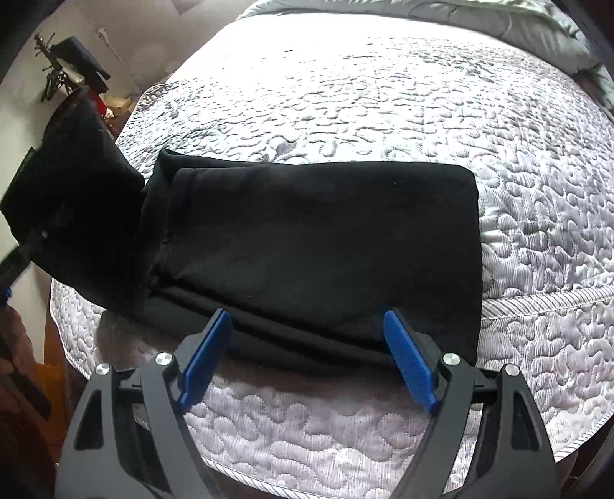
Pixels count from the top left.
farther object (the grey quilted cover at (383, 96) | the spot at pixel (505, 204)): the grey quilted cover at (383, 96)
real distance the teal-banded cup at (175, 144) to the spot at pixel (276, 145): not in this picture
